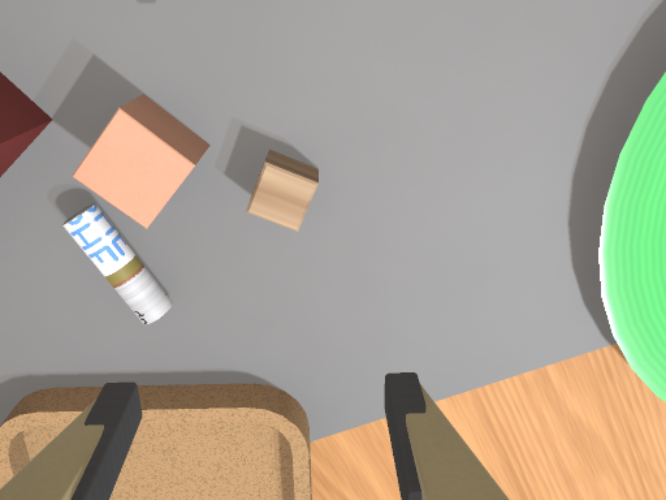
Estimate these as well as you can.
range the battery @ 119,263 to the cube @ 284,190 ... 7 cm
range the point at 232,147 to the point at 138,361 ... 11 cm
range the point at 161,80 to the point at 519,440 ... 22 cm
range the point at 397,22 to the point at 217,22 ... 6 cm
sensor-to-point at 138,361 distance ... 26 cm
farther from camera (the point at 519,440 vs the battery @ 119,263) ... the point at 519,440
the cube @ 284,190 depth (from camera) ... 21 cm
